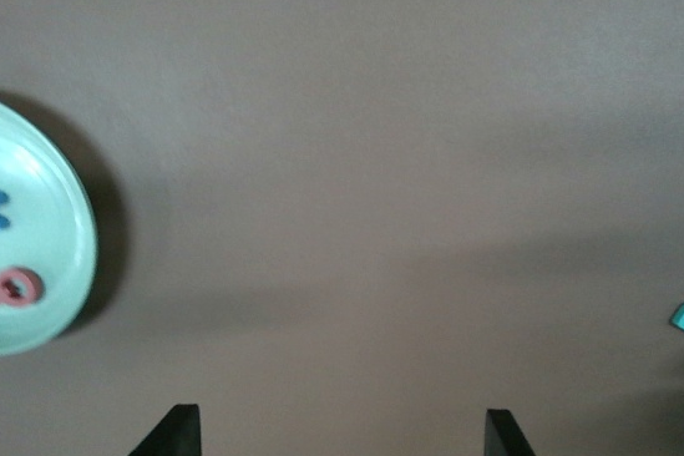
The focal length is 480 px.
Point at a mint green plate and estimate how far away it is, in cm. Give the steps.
Pixel: (50, 237)
Edge pixels: (34, 127), (34, 346)
Size in pixels = 346 − 127 = 219 px
Real size ≈ 16.5 cm
Depth = focal length × real size / size in pixels = 480 × 16.5 / 219 = 36.2 cm
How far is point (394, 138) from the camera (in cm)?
35.0
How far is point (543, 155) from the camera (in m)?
0.35
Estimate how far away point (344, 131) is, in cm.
34.9
